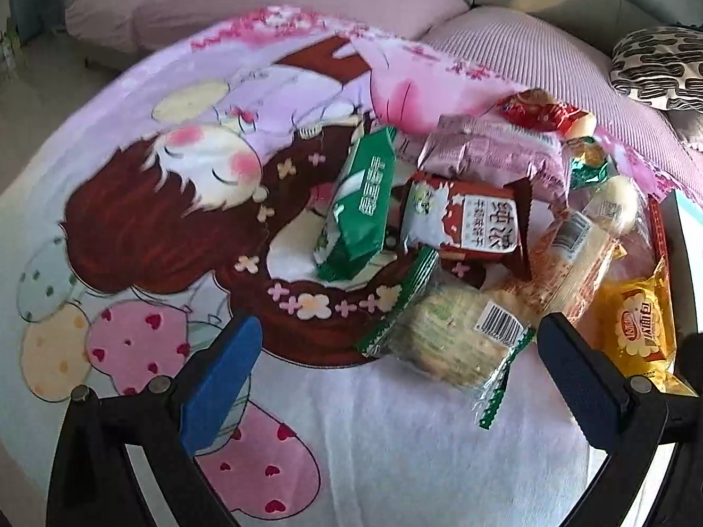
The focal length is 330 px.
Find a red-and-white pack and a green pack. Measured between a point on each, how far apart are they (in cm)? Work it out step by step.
Red-and-white pack: pixel (463, 223), depth ~ 17.8 cm
Green pack: pixel (359, 207), depth ~ 15.6 cm
Offset across the image ~ 5.5 cm
Depth offset = 17.8 - 15.6 = 2.2 cm
Distance = sqrt(offset across the image**2 + depth offset**2) = sqrt(5.5**2 + 2.2**2) = 5.9 cm
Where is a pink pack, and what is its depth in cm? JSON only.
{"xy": [495, 154], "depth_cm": 19.4}
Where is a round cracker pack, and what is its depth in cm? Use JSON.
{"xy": [452, 335], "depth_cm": 14.5}
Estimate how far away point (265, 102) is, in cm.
22.8
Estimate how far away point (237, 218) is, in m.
0.178
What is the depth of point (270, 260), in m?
0.169
